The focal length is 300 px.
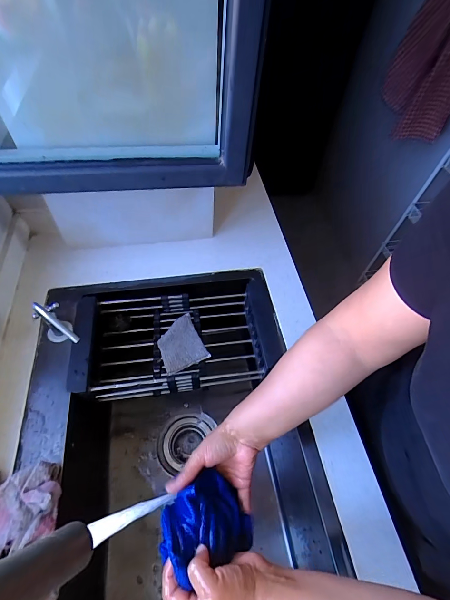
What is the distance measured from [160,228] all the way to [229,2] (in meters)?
0.42

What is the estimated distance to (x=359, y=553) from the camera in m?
0.40

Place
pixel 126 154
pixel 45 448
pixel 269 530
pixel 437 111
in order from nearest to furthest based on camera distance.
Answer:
pixel 45 448 → pixel 126 154 → pixel 269 530 → pixel 437 111

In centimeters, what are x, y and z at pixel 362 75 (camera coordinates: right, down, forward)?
(50.4, -82.3, 110.5)

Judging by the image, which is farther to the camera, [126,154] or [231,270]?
[231,270]

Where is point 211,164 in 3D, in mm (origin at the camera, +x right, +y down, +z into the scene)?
(-22, -231, 514)

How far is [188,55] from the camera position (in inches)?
28.00

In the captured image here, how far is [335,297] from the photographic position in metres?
1.55

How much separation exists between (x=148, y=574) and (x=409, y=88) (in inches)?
54.61

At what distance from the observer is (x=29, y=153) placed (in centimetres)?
48.0

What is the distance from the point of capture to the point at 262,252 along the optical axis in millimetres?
711

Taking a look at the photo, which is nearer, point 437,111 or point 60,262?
point 60,262

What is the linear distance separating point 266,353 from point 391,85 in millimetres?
955

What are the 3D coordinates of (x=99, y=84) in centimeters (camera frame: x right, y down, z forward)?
(-35.8, -61.6, 86.1)

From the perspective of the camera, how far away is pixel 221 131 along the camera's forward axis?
1.582ft

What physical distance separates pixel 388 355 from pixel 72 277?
23.29 inches

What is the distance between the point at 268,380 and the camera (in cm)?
41.5

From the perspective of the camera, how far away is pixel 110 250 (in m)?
0.68

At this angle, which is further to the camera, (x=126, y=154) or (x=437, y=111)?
(x=437, y=111)

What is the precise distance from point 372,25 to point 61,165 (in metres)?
1.15

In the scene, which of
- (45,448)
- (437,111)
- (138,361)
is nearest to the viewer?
(45,448)

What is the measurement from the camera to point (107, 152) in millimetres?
508

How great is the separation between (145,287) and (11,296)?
0.26 metres
